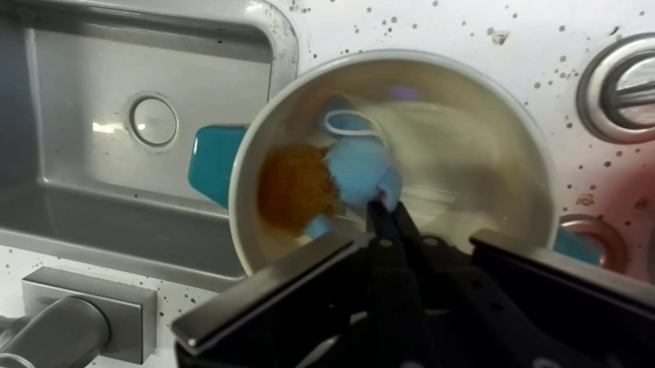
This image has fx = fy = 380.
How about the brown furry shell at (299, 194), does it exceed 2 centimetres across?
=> Yes
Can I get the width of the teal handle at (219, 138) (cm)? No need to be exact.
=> I'd estimate 2 centimetres.
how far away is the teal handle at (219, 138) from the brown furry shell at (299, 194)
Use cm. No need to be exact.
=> Looks like 4 centimetres.
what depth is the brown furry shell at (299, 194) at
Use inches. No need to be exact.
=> Roughly 7 inches from the viewpoint.
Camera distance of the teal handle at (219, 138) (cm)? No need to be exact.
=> The camera is 16 centimetres from the teal handle at (219, 138).
